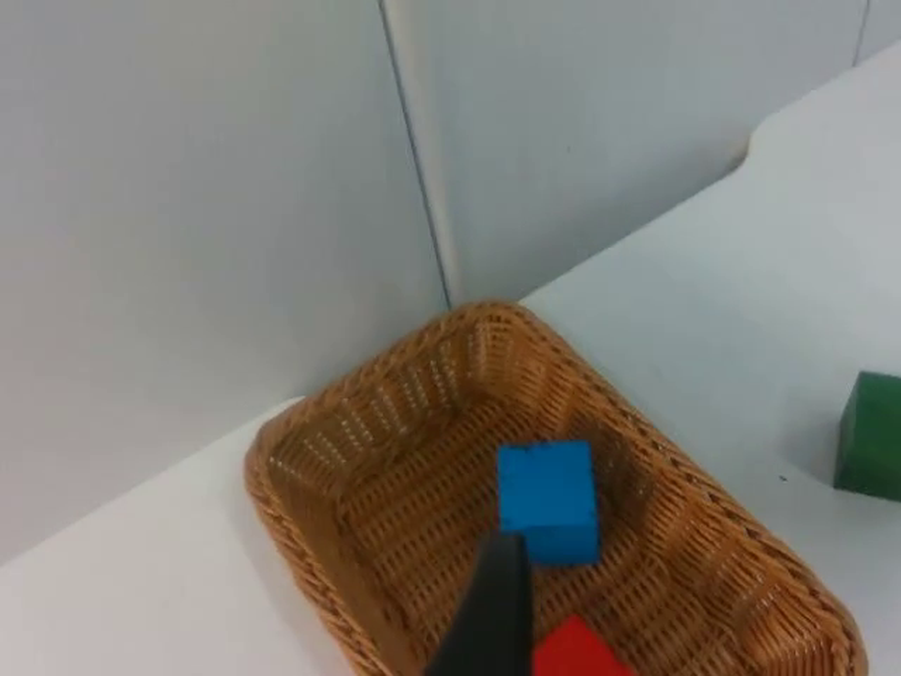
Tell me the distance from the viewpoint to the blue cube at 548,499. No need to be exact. 45 centimetres
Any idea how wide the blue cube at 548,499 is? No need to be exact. 5 centimetres
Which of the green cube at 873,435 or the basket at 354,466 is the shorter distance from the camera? the green cube
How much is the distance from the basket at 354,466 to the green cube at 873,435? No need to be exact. 29 centimetres
